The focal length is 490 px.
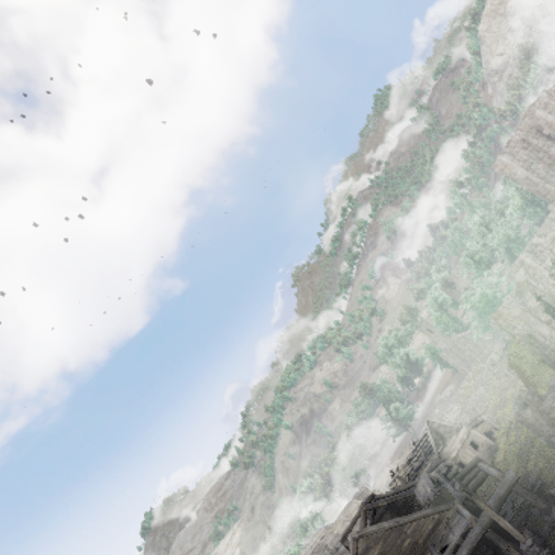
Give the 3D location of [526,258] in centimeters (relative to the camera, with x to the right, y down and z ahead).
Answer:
(1655, -131, 2966)

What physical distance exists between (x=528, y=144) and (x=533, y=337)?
17.4 m

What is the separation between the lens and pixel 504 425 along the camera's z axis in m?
47.6

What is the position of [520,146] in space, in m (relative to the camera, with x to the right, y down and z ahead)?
(19.80, -10.62, 35.40)

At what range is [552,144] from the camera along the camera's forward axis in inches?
1322

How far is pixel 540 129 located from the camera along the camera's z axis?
3325cm

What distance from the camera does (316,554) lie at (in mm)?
58423

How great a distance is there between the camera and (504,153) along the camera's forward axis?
36.7m

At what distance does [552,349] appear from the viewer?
25608mm

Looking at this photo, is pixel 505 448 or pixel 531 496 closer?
pixel 531 496

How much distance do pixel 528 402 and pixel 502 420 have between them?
88.4ft

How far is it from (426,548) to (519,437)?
41.8ft

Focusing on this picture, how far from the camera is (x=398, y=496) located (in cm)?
3451

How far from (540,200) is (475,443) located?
146ft

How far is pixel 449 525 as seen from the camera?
82.1 feet

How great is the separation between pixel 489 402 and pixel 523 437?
30.9 meters

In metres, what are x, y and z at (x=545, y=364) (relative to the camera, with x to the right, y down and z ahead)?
(18.67, 5.90, 31.86)

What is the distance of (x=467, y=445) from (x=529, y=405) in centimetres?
2633

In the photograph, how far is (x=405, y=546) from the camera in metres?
25.6
